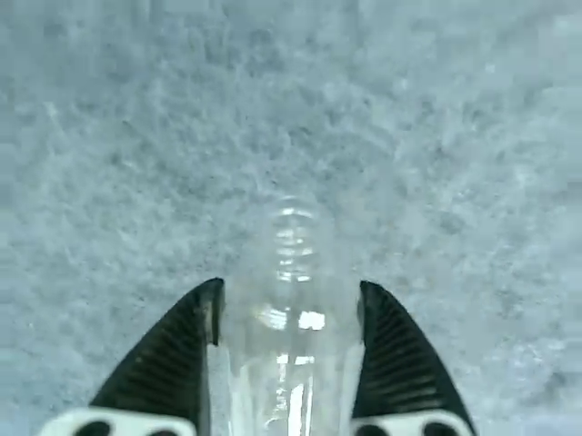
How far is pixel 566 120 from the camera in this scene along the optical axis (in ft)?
0.347

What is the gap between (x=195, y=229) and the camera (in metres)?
0.142

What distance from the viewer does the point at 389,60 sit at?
0.338ft

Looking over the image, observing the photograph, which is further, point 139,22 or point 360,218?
point 360,218

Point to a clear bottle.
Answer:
(291,364)

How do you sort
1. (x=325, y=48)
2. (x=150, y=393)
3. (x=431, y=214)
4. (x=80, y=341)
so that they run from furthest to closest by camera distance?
(x=80, y=341)
(x=431, y=214)
(x=325, y=48)
(x=150, y=393)

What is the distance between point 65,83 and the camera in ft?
0.392

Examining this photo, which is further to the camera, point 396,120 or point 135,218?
point 135,218

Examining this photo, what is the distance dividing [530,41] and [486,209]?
0.047 m

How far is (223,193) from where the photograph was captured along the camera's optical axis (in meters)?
0.132

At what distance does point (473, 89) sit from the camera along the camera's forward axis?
0.343 ft

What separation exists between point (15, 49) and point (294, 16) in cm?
8.2

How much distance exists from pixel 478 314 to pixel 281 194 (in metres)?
0.083

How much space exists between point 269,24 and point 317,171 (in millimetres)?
42

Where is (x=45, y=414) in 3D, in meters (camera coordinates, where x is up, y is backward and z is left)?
(-0.107, -0.223, 0.139)

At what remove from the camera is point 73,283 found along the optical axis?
16.5cm

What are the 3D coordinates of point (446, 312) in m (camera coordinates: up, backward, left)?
(-0.034, -0.147, -0.052)

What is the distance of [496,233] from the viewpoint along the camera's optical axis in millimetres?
127
